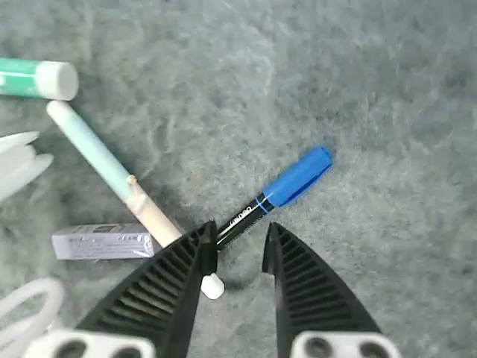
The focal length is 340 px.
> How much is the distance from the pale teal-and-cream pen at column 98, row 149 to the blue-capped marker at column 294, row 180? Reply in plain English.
I'd say 11.2 cm.
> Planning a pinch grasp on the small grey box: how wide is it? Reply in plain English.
2.1 cm
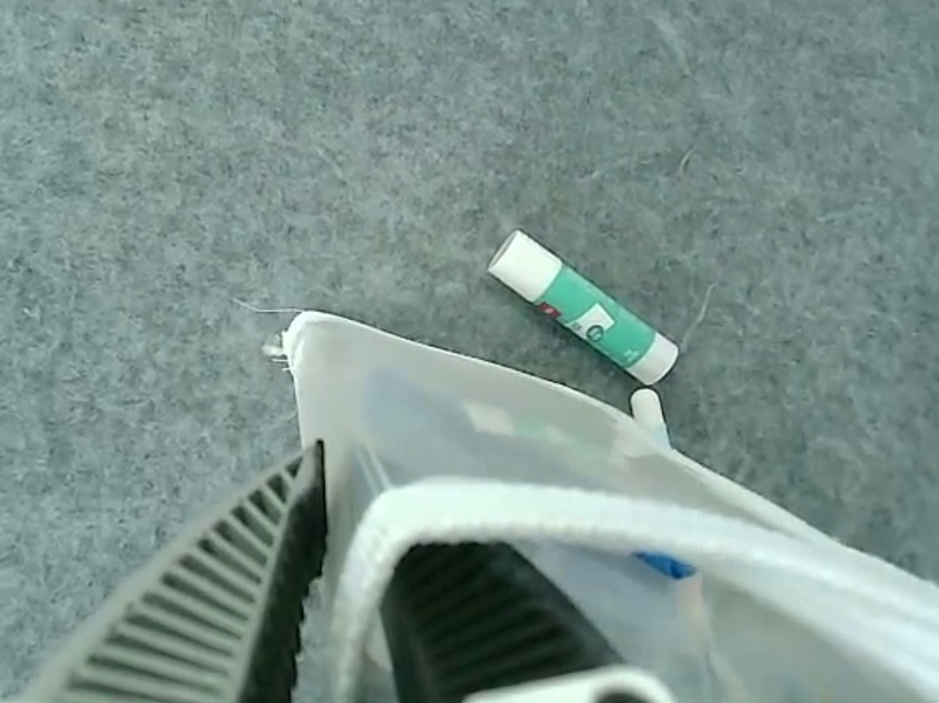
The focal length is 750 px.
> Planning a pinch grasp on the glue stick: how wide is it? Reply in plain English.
1.8 cm
